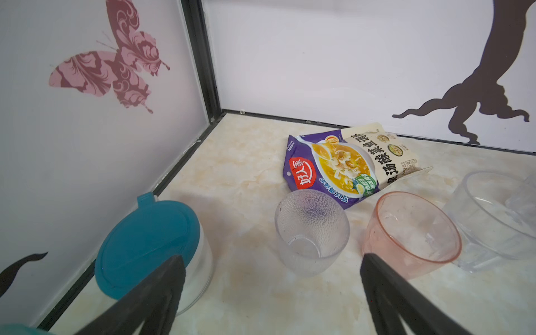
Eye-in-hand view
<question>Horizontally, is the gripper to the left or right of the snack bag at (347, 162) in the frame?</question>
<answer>left</answer>
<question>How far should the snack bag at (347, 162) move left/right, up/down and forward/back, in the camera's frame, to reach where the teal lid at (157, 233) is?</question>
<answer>0.243 m to the left, 0.059 m down and 0.166 m back</answer>
